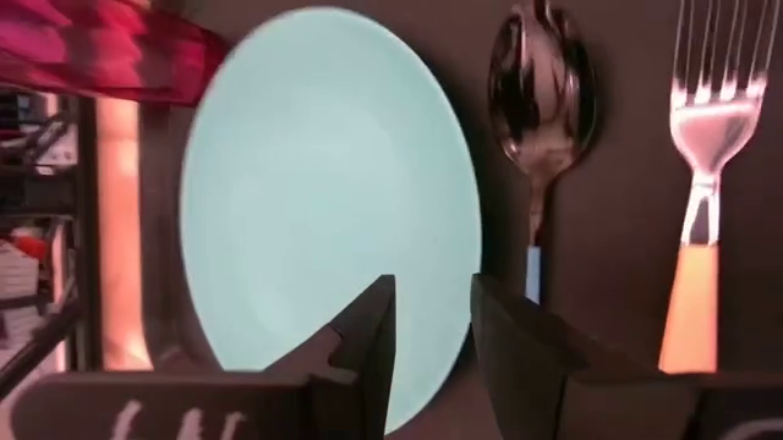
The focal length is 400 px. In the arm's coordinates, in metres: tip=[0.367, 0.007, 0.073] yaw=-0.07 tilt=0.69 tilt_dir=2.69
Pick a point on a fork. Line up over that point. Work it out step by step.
Fork: at (716, 108)
Going straight down, the gripper lands at: (528, 247)
Error right in the picture ≈ 0.060 m
Error up in the picture ≈ 0.054 m
Picture right, in the arm's axes = (cos(yaw), sin(yaw)) = (cos(-0.07), sin(-0.07)) = (0.998, -0.070)
Picture up, in the arm's axes = (-sin(yaw), cos(yaw)) = (0.070, 0.998)
Move = error right * picture right + error up * picture up = 0.060 * (0.998, -0.070) + 0.054 * (0.070, 0.998) = (0.064, 0.050) m
Target = tip + move = (0.367, 0.007) + (0.064, 0.050) = (0.431, 0.057) m
Distance to move = sqrt(0.064^2 + 0.050^2) = 0.081 m
Lined up before the move (within 0.02 m)? 0.081 >= 0.02, so no
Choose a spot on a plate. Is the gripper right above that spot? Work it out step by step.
Plate: at (330, 194)
Going straight down, the gripper lands at: (528, 247)
Error right in the picture ≈ -0.118 m
Error up in the picture ≈ 0.019 m
Picture right, in the arm's axes = (cos(yaw), sin(yaw)) = (cos(-0.07), sin(-0.07)) = (0.998, -0.070)
Picture up, in the arm's axes = (-sin(yaw), cos(yaw)) = (0.070, 0.998)
Move = error right * picture right + error up * picture up = -0.118 * (0.998, -0.070) + 0.019 * (0.070, 0.998) = (-0.116, 0.027) m
Target = tip + move = (0.367, 0.007) + (-0.116, 0.027) = (0.251, 0.034) m
Distance to move = sqrt((-0.116)^2 + 0.027^2) = 0.119 m
Lined up (within 0.02 m)? 0.119 >= 0.02, so no
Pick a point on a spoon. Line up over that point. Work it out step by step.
Spoon: at (542, 78)
Going straight down, the gripper lands at: (528, 247)
Error right in the picture ≈ 0.006 m
Error up in the picture ≈ 0.068 m
Picture right, in the arm's axes = (cos(yaw), sin(yaw)) = (cos(-0.07), sin(-0.07)) = (0.998, -0.070)
Picture up, in the arm's axes = (-sin(yaw), cos(yaw)) = (0.070, 0.998)
Move = error right * picture right + error up * picture up = 0.006 * (0.998, -0.070) + 0.068 * (0.070, 0.998) = (0.011, 0.067) m
Target = tip + move = (0.367, 0.007) + (0.011, 0.067) = (0.378, 0.074) m
Distance to move = sqrt(0.011^2 + 0.067^2) = 0.068 m
Lined up before the move (within 0.02 m)? 0.068 >= 0.02, so no
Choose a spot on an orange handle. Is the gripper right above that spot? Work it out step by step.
Orange handle: at (689, 348)
Going straight down, the gripper lands at: (528, 247)
Error right in the picture ≈ 0.058 m
Error up in the picture ≈ -0.029 m
Picture right, in the arm's axes = (cos(yaw), sin(yaw)) = (cos(-0.07), sin(-0.07)) = (0.998, -0.070)
Picture up, in the arm's axes = (-sin(yaw), cos(yaw)) = (0.070, 0.998)
Move = error right * picture right + error up * picture up = 0.058 * (0.998, -0.070) + (-0.029) * (0.070, 0.998) = (0.056, -0.033) m
Target = tip + move = (0.367, 0.007) + (0.056, -0.033) = (0.423, -0.026) m
Distance to move = sqrt(0.056^2 + (-0.033)^2) = 0.065 m
Lined up (within 0.02 m)? 0.065 >= 0.02, so no
